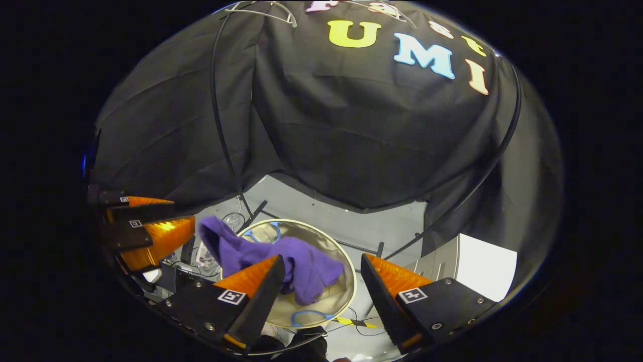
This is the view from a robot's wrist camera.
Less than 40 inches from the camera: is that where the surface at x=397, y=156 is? Yes.
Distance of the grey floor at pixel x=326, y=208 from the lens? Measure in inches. 47.1
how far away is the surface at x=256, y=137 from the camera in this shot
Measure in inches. 41.6
